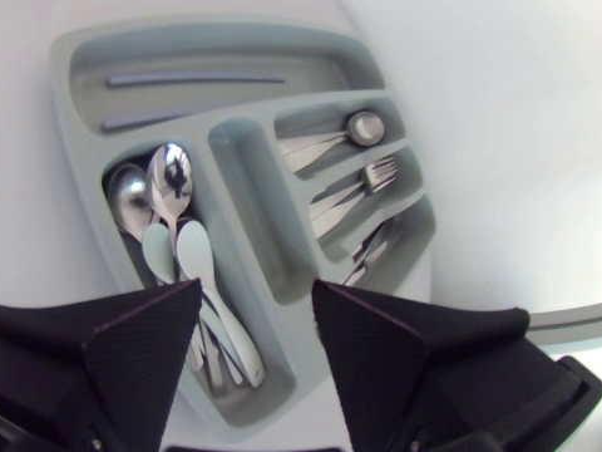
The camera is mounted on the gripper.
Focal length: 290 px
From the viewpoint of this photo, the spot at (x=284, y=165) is 18.7 centimeters away.
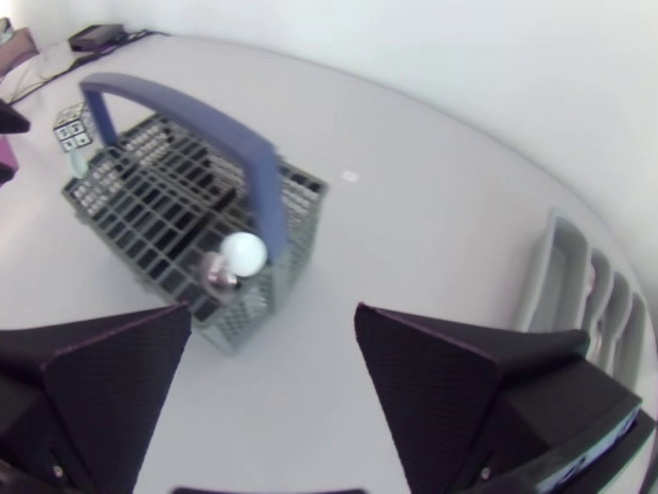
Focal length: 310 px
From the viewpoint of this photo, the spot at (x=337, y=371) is 28.9 centimeters away.
